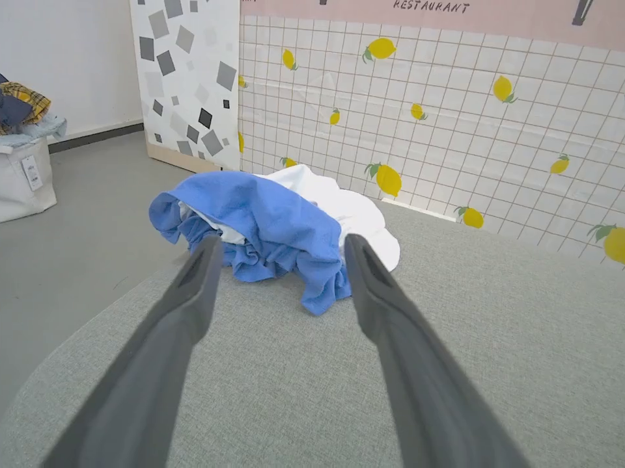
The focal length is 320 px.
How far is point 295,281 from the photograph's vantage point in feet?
1.077

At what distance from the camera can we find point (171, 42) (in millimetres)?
1087

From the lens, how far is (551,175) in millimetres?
845

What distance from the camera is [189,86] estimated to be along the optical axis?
1146 millimetres

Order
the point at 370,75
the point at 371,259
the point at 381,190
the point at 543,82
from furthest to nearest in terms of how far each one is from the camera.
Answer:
the point at 381,190
the point at 370,75
the point at 543,82
the point at 371,259

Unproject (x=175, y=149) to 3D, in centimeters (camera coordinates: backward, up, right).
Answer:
(-133.2, 37.5, -60.4)

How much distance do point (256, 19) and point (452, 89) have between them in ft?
2.012

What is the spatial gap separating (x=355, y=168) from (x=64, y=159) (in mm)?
1372

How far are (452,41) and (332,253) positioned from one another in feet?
2.560

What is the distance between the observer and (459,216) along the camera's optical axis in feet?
3.198

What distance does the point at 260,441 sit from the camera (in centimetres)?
20.7

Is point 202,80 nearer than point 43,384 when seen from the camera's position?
No

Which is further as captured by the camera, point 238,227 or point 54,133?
point 54,133

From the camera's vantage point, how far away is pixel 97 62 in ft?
4.569

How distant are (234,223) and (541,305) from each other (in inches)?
12.36

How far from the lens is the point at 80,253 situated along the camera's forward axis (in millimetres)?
855

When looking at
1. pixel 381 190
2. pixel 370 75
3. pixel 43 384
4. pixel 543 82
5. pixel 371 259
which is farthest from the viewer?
pixel 381 190

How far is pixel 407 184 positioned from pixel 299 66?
489 millimetres

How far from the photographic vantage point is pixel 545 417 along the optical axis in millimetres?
239

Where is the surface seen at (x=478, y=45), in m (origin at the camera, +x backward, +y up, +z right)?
(-0.777, 0.448, 0.393)

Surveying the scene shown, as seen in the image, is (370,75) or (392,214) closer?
(392,214)

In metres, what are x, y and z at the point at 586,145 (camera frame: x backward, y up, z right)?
(-0.788, 0.205, 0.632)

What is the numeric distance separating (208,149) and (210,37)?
1.345 feet
